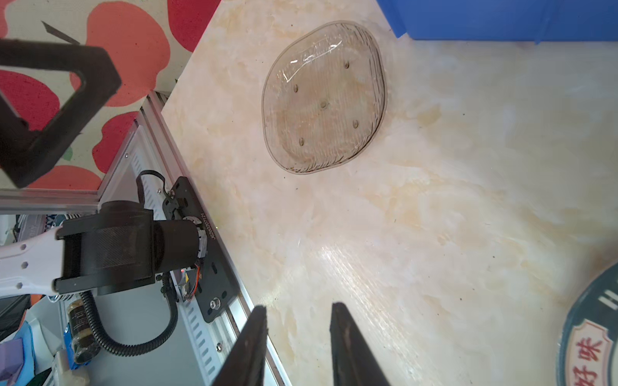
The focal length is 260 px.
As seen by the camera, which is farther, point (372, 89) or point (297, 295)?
point (297, 295)

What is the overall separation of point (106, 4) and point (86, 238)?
1.122 ft

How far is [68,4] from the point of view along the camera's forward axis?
33.7 cm

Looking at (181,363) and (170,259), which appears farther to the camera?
(181,363)

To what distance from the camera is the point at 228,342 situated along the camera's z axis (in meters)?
0.077

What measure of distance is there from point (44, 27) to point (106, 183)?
31.2 centimetres

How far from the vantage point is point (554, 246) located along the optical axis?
0.183 meters

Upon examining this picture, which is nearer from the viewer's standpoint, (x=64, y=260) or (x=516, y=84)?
(x=516, y=84)

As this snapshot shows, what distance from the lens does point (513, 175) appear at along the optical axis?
0.640ft

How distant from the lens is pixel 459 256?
21.1 cm

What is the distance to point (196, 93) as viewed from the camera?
16.05 inches

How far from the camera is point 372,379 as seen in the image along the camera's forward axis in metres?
0.066

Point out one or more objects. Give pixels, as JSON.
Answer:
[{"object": "glass plate", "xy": [324, 97]}]

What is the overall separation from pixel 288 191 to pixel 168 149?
27.4 centimetres

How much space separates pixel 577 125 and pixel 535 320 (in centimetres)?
12.6

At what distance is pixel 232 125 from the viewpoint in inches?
14.05

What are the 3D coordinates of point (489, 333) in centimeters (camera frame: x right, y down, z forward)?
(12.9, 9.4, 20.0)

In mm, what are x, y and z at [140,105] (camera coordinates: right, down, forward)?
(-347, -169, 505)
